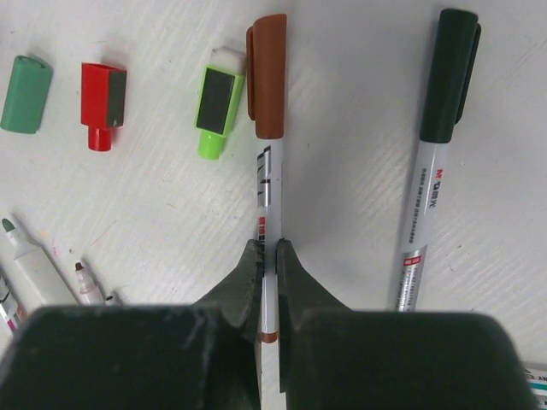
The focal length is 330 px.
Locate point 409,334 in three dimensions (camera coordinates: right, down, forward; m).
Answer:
(0.013, 0.013, 0.033)

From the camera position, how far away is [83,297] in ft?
0.567

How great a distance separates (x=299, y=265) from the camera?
0.110m

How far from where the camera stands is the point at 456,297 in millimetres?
149

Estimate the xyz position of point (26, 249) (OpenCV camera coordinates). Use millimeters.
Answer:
(-126, 22, 167)

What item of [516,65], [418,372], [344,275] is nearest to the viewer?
[418,372]

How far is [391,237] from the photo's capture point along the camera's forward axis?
14.3 centimetres

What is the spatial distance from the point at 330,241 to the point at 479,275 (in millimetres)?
66

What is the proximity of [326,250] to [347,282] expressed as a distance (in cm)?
1.9

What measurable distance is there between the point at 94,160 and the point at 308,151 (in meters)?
0.097

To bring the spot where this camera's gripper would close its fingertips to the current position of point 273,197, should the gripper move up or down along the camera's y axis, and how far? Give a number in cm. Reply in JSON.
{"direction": "up", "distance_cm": 2.2}

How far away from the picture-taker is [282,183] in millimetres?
141

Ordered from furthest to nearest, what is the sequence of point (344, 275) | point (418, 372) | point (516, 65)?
point (344, 275) > point (516, 65) > point (418, 372)

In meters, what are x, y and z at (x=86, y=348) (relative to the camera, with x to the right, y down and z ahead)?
(-0.018, 0.014, 0.032)

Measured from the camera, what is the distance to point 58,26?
131mm

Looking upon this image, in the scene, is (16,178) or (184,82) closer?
(184,82)

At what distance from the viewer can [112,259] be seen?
0.169 metres

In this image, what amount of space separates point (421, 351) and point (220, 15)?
128 mm

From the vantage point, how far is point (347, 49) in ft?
0.392

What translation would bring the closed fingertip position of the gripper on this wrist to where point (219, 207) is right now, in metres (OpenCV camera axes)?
(-0.023, -0.018, 0.000)

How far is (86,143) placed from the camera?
0.148 meters

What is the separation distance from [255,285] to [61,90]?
121 mm

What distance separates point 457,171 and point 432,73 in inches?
1.56

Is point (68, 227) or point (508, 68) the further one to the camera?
point (68, 227)

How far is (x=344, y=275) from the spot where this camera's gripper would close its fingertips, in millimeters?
36

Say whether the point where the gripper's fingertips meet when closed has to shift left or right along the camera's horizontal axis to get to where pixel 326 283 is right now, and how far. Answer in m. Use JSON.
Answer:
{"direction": "right", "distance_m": 0.026}
